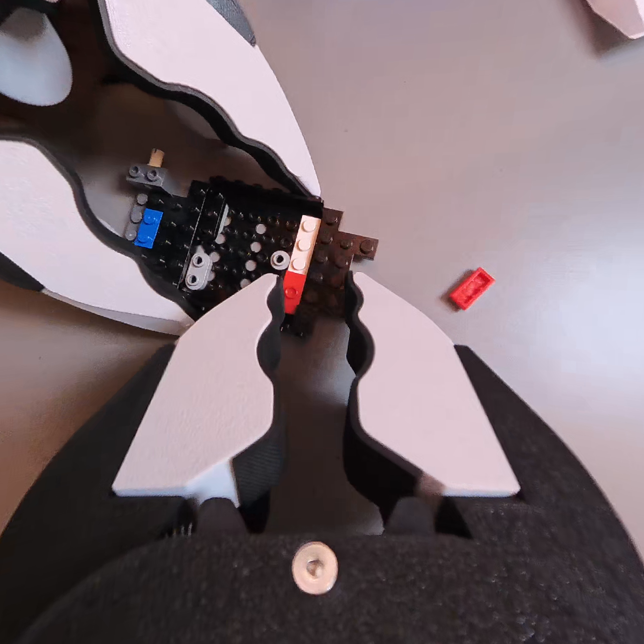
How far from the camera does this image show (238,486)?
70 millimetres

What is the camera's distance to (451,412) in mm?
78

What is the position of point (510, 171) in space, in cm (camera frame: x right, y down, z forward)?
(7.6, -6.1, 15.0)

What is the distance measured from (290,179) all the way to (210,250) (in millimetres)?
46

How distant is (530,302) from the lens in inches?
5.71

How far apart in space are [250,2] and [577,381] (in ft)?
0.70

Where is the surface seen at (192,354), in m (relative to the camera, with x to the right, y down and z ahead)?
(-0.031, 0.008, 0.091)

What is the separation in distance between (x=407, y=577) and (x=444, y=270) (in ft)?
0.39

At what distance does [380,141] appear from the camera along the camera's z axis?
6.12 inches

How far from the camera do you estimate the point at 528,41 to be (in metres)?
0.15

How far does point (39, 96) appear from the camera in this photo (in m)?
0.11

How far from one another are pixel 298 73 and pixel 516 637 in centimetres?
19.0

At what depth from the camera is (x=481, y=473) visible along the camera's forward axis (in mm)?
67

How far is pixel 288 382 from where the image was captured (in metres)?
0.15

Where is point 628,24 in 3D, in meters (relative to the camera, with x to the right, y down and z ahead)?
(0.118, -0.115, 0.141)

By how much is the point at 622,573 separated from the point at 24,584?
0.08m

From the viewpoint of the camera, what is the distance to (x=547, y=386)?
0.14m
